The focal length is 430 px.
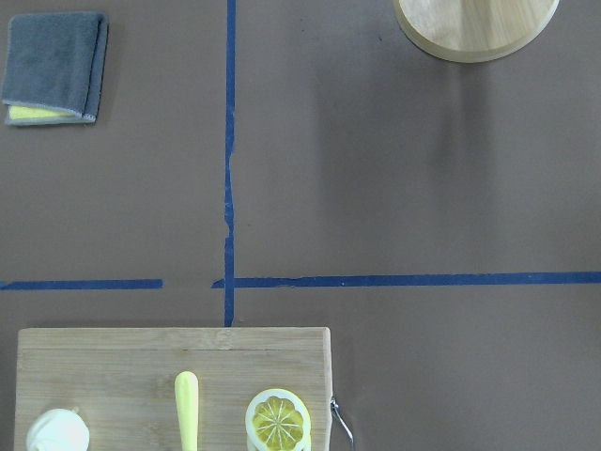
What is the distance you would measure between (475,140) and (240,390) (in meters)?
0.32

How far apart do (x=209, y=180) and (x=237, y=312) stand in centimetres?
13.7

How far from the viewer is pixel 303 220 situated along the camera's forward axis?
16.70 inches

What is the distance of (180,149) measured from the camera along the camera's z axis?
1.507 feet

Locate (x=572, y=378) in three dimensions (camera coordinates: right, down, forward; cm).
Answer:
(22.7, 12.9, 36.3)

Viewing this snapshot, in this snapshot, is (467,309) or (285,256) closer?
(467,309)

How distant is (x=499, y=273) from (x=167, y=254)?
0.32m

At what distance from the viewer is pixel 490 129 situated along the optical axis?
0.40 metres

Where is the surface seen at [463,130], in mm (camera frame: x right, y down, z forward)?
(150, -87, 402)

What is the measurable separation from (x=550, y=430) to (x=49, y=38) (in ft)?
2.10

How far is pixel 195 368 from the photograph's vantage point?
1.355ft

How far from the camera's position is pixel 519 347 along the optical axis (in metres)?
0.37

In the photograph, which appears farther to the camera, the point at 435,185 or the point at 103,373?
the point at 103,373

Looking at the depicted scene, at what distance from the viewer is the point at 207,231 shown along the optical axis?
0.44 m

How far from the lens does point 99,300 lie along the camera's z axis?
46.1 centimetres

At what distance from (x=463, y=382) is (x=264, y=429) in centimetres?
18.0

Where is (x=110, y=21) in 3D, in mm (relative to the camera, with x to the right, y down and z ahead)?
(-218, -231, 494)

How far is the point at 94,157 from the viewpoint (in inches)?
18.90

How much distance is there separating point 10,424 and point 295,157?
1.378 ft

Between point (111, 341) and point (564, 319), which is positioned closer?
point (564, 319)

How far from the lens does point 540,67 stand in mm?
394
